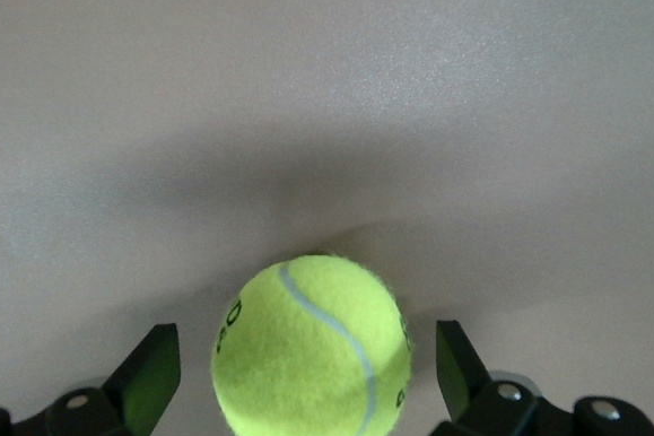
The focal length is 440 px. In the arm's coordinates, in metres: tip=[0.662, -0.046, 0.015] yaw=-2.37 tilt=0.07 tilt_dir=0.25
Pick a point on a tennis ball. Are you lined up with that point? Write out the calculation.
Tennis ball: at (310, 355)
Going straight down, the gripper lands at: (308, 330)
Offset right in the picture ≈ 0.006 m
Offset up in the picture ≈ 0.009 m, after correcting for the viewing angle (in raw pixels, the point is below the landing spot)
Picture right, in the arm's axes = (cos(yaw), sin(yaw)) = (cos(-2.37), sin(-2.37)) = (-0.717, -0.697)
Picture up, in the arm's axes = (-sin(yaw), cos(yaw)) = (0.697, -0.717)
Move = offset right · picture right + offset up · picture up = 0.006 · (-0.717, -0.697) + 0.009 · (0.697, -0.717) = (0.002, -0.011) m
New position = tip + move = (0.662, -0.046) + (0.002, -0.011) = (0.664, -0.057) m
Length of the move = √(0.002² + (-0.011)²) = 0.011 m
Lined up (within 0.02 m)? 0.011 < 0.02, so yes
